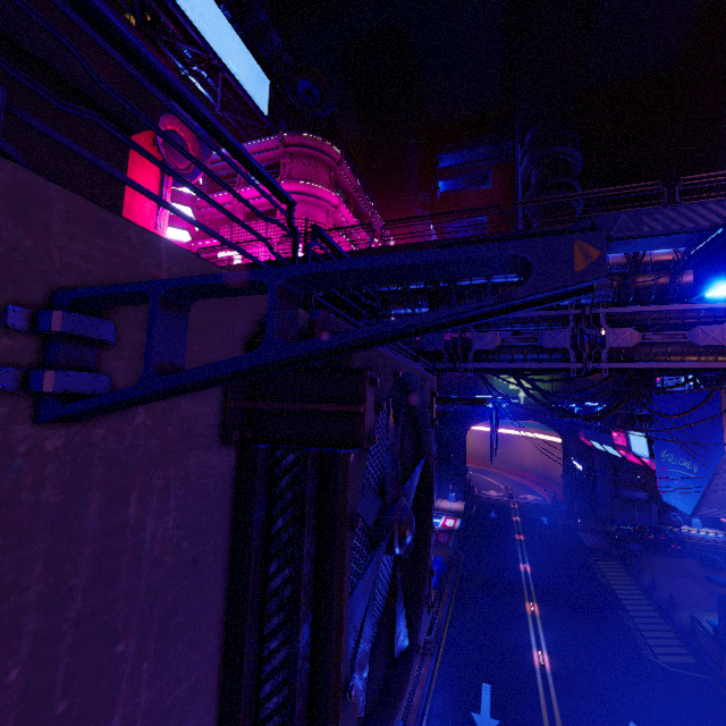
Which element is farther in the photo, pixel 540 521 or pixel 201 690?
pixel 540 521

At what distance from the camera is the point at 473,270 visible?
1.17 m

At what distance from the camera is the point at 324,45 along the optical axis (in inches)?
2244

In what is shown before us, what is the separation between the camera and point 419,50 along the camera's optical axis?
2248 inches

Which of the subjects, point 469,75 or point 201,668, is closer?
point 201,668

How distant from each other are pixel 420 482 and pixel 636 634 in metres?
24.5

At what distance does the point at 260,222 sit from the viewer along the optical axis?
31781 millimetres

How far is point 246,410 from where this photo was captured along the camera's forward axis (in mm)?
3053

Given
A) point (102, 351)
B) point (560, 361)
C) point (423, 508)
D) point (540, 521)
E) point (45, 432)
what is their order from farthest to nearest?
point (540, 521)
point (560, 361)
point (423, 508)
point (102, 351)
point (45, 432)

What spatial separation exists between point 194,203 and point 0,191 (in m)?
40.9

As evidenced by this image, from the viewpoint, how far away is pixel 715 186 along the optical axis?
49.5 metres

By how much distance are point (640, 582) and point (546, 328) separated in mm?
24370

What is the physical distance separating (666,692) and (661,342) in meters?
16.1

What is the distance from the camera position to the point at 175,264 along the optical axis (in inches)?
95.0

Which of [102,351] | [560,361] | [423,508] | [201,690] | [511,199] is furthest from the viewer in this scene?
[511,199]

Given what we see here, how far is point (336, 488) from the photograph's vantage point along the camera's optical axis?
2.67 m

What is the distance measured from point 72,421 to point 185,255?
126 cm

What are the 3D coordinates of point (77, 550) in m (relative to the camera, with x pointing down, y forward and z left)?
(0.95, 1.85, 1.45)

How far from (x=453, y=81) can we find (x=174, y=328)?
79.2 metres

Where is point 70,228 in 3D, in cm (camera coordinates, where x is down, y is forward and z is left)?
(-68, 182, 147)

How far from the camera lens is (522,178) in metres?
51.2

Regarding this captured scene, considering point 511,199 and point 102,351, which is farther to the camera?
point 511,199

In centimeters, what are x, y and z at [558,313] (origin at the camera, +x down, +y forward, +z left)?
(-202, 1487, -801)
